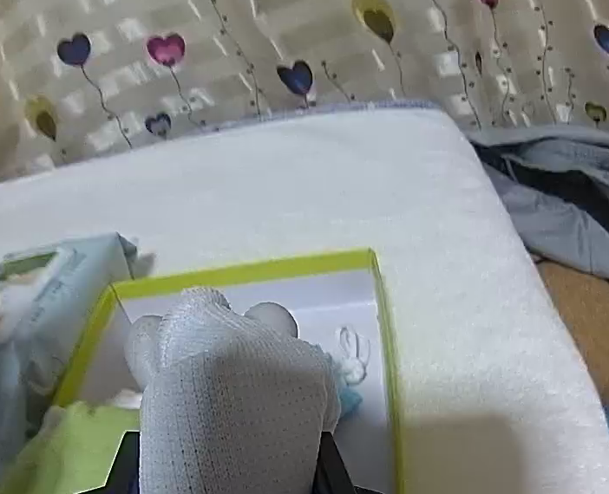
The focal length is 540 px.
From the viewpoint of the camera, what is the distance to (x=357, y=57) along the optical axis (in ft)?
2.226

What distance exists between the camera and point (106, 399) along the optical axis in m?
0.260

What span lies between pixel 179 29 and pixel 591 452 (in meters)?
0.669

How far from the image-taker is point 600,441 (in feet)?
0.622

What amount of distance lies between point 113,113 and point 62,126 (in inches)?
2.97

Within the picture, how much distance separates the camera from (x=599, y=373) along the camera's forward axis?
0.471 meters

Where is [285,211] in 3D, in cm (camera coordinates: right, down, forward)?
(-1.3, -2.5, 38.5)

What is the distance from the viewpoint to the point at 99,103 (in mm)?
675

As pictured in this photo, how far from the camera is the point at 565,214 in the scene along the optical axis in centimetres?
54.7

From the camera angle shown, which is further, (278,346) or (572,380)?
(572,380)

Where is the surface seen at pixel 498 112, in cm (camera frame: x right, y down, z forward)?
(28.0, -19.6, 71.6)

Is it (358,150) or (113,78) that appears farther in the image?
(113,78)

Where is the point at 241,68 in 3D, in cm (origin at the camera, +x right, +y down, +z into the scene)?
(-8.0, -25.0, 71.1)

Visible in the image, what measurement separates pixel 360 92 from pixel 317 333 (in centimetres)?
49.3

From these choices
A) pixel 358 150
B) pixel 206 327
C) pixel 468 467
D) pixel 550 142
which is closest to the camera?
pixel 206 327

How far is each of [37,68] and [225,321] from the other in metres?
0.682

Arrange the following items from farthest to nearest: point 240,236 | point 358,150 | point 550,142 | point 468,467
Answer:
point 550,142 > point 358,150 > point 240,236 > point 468,467

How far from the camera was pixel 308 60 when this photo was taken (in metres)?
0.650

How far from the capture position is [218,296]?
4.66 inches

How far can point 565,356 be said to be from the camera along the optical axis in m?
0.231

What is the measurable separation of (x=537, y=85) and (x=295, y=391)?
758 millimetres

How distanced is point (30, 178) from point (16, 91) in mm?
179
